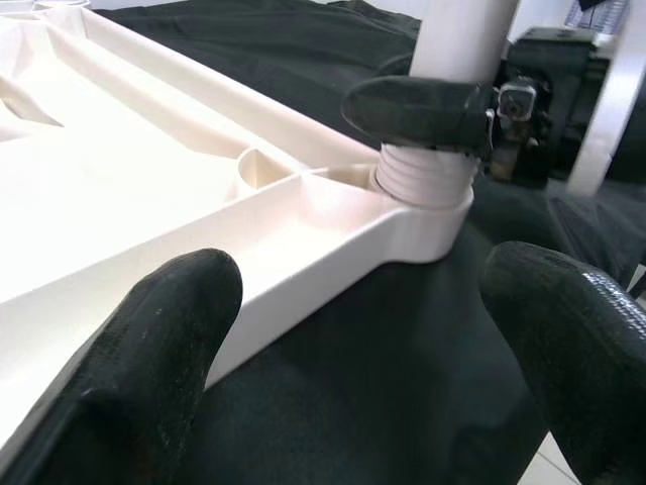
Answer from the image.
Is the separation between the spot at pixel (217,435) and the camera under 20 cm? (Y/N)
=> Y
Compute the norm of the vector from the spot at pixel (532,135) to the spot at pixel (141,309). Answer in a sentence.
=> The estimated distance from the spot at pixel (141,309) to the spot at pixel (532,135) is 13.8 cm.
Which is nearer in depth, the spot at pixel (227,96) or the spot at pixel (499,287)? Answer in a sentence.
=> Comparing how far the spot at pixel (227,96) and the spot at pixel (499,287) are from the camera, the nearer is the spot at pixel (499,287).
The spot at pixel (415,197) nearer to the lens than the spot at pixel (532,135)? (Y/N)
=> N
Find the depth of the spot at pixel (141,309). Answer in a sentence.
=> The picture puts the spot at pixel (141,309) at a depth of 6.6 cm.
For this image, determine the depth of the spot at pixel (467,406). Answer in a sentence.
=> The estimated depth of the spot at pixel (467,406) from the camera is 14.6 cm.
